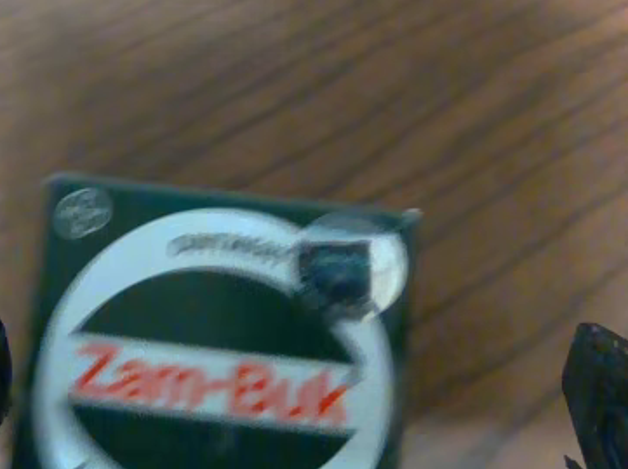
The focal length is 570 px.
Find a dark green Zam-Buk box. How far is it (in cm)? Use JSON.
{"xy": [218, 356], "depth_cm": 8.9}
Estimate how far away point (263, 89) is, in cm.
12.5
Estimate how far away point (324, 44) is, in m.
0.126
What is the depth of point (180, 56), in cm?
12.6
